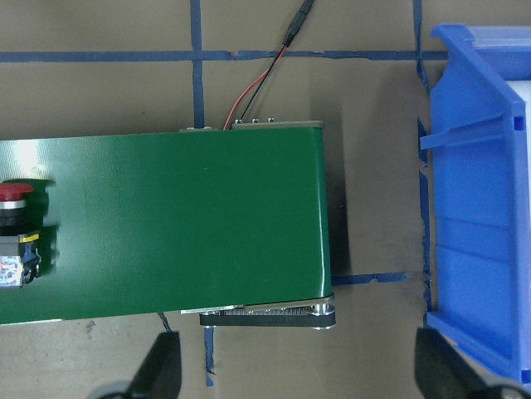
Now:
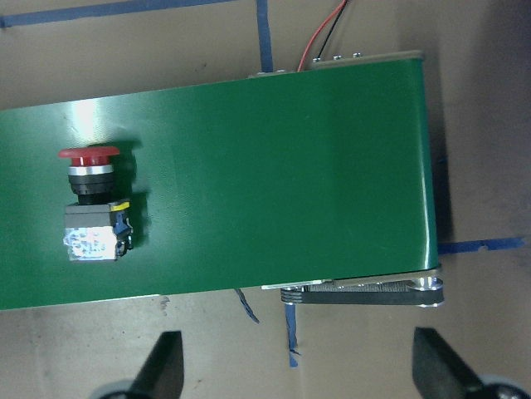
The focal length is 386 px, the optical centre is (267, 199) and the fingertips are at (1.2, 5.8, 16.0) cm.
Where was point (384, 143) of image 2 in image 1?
[288, 193]
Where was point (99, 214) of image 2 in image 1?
[8, 245]
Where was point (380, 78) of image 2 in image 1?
[287, 141]
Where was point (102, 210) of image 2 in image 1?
[11, 241]
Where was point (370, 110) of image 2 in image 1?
[278, 165]
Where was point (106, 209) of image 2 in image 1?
[15, 240]
